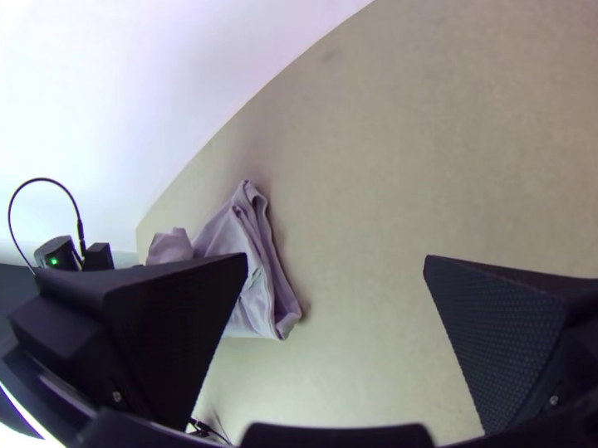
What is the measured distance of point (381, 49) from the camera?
0.26 metres

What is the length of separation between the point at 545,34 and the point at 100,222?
1136 millimetres

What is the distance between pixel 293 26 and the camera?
318mm

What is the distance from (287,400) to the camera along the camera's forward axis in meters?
0.36

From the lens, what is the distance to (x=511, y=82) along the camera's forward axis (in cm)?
17.1

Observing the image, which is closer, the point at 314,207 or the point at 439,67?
the point at 439,67

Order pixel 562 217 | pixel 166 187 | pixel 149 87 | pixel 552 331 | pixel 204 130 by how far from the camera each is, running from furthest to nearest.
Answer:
pixel 166 187, pixel 204 130, pixel 149 87, pixel 562 217, pixel 552 331

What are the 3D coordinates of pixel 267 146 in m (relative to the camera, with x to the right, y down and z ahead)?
(-0.045, -0.107, 0.388)

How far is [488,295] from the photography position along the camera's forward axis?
61mm

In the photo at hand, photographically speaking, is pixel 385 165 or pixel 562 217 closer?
pixel 562 217

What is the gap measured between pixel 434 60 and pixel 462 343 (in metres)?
0.26

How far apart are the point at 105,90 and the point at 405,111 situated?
0.44 m

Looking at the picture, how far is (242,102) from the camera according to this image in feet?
1.48

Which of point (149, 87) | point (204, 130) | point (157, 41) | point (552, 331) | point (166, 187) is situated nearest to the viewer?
point (552, 331)

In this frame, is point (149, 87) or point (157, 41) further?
point (149, 87)

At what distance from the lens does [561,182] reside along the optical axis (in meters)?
0.15

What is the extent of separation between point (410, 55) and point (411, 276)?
8.76 inches

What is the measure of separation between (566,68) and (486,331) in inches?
9.52

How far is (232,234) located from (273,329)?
0.464 ft

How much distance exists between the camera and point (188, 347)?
0.07 m

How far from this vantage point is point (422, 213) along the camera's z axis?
0.24 m

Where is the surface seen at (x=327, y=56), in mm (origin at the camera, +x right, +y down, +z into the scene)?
(32, -212, 315)

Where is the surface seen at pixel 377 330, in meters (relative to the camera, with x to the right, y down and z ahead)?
(0.076, 0.110, 0.268)
